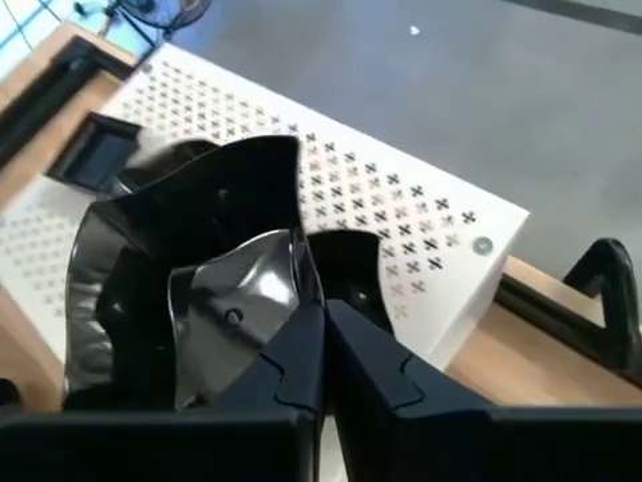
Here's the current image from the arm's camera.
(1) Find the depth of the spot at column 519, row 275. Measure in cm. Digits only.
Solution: 35.4
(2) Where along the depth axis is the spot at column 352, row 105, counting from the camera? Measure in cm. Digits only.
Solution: 162.1
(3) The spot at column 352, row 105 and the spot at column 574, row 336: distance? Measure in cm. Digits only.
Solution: 141.2
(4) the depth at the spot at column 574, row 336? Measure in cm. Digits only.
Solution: 33.4
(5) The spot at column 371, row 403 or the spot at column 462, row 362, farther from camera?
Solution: spot at column 462, row 362
